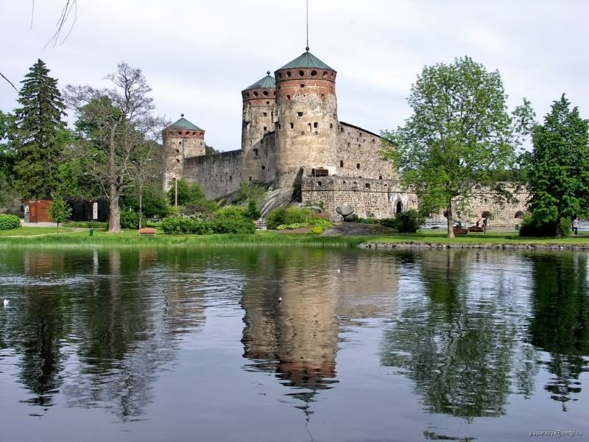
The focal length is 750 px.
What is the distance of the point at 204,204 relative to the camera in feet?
213

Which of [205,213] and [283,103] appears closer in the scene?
[205,213]

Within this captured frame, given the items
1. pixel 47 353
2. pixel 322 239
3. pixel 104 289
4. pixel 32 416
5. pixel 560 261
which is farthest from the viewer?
pixel 322 239

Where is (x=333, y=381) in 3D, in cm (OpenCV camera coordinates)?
(55, 226, 1052)

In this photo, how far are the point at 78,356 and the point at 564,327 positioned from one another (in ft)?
30.1

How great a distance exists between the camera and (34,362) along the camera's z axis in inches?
456

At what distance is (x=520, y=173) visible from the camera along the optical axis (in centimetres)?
4606

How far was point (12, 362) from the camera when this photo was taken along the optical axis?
11578 mm

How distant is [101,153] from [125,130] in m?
5.54

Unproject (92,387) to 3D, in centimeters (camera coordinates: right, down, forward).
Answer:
(-274, 226, 1011)

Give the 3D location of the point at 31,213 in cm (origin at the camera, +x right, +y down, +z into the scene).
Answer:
(-2107, -62, 5969)

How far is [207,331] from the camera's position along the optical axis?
14.2m

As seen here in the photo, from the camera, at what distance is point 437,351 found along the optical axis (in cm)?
1244

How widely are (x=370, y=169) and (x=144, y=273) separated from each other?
4806 centimetres

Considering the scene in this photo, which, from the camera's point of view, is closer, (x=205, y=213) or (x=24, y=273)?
(x=24, y=273)

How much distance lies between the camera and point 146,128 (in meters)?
48.5

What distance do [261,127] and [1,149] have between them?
2410 cm

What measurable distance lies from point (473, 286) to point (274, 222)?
1240 inches

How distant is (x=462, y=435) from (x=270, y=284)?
552 inches

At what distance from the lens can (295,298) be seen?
62.0 ft

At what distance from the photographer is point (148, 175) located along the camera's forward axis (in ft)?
161

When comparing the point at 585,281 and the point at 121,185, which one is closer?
the point at 585,281

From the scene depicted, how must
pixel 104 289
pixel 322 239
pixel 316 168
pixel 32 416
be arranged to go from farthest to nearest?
1. pixel 316 168
2. pixel 322 239
3. pixel 104 289
4. pixel 32 416
